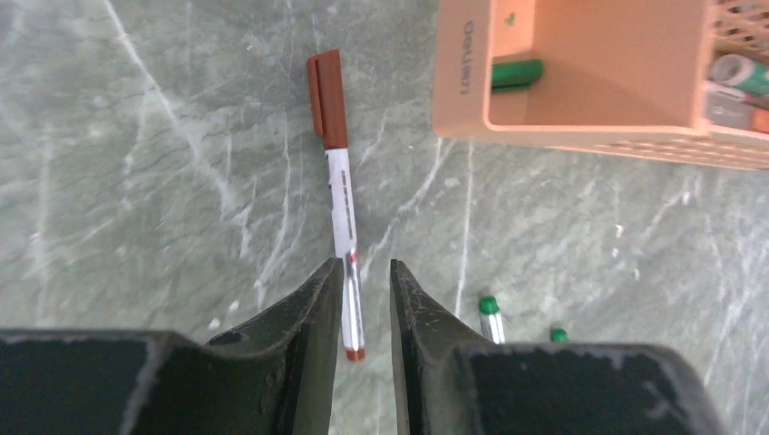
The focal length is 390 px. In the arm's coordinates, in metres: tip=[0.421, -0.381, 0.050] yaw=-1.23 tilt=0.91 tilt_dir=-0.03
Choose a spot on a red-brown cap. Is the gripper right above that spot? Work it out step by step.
Red-brown cap: at (324, 63)
Spot straight below the gripper: (335, 251)
Offset right in the image ≈ -0.009 m
Offset up in the image ≈ 0.082 m
Image right, in the arm's axes = (cos(yaw), sin(yaw)) = (cos(-1.23), sin(-1.23)) = (0.334, -0.942)
Image up, in the arm's axes = (-sin(yaw), cos(yaw)) = (0.942, 0.334)
Move = offset right * image right + offset up * image up = -0.009 * (0.334, -0.942) + 0.082 * (0.942, 0.334) = (0.074, 0.036) m
New position = tip + move = (0.421, -0.381) + (0.074, 0.036) = (0.495, -0.345) m
Length of the move = sqrt(0.074^2 + 0.036^2) = 0.082 m
Lined up (within 0.02 m)? 0.082 >= 0.02, so no
